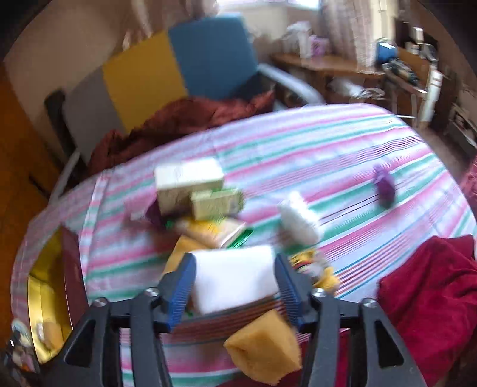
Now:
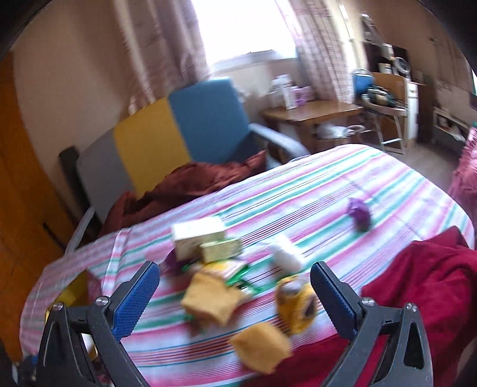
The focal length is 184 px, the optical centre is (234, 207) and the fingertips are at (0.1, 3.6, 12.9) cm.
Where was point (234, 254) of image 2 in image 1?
[233, 209]
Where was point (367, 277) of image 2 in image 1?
[385, 266]
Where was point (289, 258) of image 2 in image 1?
[303, 223]
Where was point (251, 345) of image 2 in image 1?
[254, 356]
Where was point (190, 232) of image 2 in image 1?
[177, 178]
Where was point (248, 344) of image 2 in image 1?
[249, 353]
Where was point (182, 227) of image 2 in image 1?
[167, 172]
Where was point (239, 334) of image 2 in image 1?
[238, 337]
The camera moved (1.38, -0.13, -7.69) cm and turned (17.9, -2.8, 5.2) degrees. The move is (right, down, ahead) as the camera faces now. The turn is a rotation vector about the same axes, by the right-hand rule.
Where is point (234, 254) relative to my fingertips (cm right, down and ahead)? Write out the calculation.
In image 1: (233, 209)
Lens distortion: small
Corrected for the turn = (233, 209) rotated by (-17.9, 2.8, -5.2) degrees = (245, 268)
Disparity in y = 268 − 254 = 14 px
Pixels from centre = 268 − 207 = 61 px
Depth = (focal length × move down − pixels from centre × move ahead) / disparity = (184 × (-0.13) − 61 × (-7.69)) / 14 = (-23.92 − (-469.09)) / 14 = 445.17 / 14 = 31.8 cm
Right of the camera = (x − centre x) × depth / focal length = (234 − 234) × 31.8 / 184 = 0.0 cm
Down from the camera = (y − centre y) × depth / focal length = (254 − 207) × 31.8 / 184 = 8.1 cm
Offset = (right, down, depth) − fingertips = (0.0, 8.1, 31.8) − (0.1, 3.6, 12.9) = (-0.1, 4.5, 18.9) cm
Is that point where the fingertips would close? no
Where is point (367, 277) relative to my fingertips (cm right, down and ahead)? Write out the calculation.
In image 1: (385, 266)
Lens distortion: too large to triangulate
Depth by eye ≈ 21.1 cm
Right of the camera ≈ 20.3 cm
Down from the camera ≈ 10.7 cm
Offset = (right, down, depth) − fingertips = (20.3, 10.7, 21.1) − (0.1, 3.6, 12.9) = (20.2, 7.1, 8.2) cm
Is that point where the fingertips would close? no
